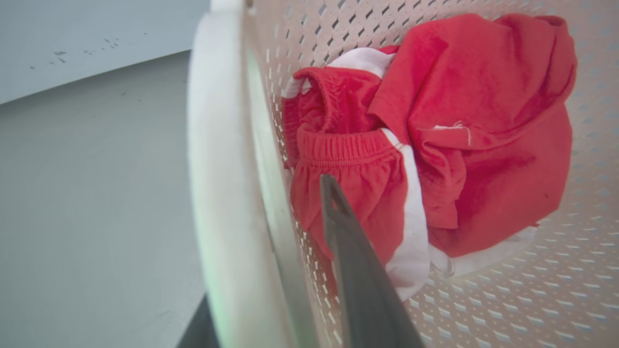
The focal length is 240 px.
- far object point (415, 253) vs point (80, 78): point (80, 78)
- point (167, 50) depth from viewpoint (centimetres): 25.8
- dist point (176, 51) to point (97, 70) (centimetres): 9.2
